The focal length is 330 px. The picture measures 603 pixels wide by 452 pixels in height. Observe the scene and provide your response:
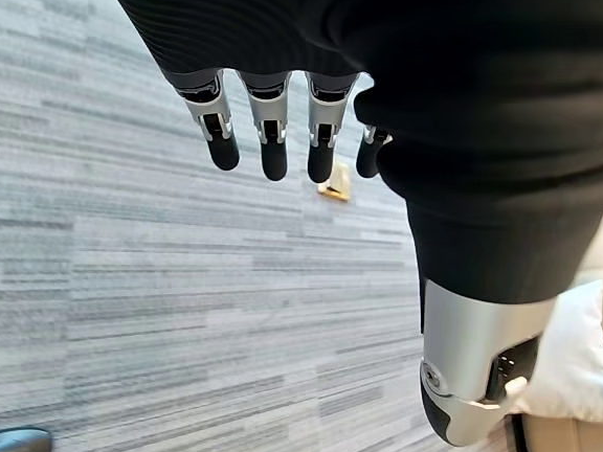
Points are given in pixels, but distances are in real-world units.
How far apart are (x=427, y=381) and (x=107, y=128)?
66.3cm

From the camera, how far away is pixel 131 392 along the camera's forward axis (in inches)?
20.22

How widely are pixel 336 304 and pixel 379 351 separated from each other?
0.616ft

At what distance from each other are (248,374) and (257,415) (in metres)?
0.082

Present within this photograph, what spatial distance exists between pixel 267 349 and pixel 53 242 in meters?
0.423

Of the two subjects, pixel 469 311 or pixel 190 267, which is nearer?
pixel 469 311

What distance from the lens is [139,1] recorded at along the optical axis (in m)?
0.068

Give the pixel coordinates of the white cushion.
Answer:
(575,357)

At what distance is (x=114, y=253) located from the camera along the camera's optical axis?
545 mm

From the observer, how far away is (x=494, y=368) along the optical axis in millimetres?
64

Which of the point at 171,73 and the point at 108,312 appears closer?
the point at 171,73

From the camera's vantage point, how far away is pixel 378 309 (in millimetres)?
884

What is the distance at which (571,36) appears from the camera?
4.2cm

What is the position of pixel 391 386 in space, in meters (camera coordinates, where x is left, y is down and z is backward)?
(-0.235, 0.424, -0.853)

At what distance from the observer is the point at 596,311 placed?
35.97 inches

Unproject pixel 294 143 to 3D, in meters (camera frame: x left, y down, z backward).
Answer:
(0.018, -0.206, -0.829)

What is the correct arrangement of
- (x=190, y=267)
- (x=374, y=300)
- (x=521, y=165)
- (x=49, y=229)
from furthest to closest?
(x=374, y=300) > (x=190, y=267) > (x=49, y=229) > (x=521, y=165)

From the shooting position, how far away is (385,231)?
965 mm
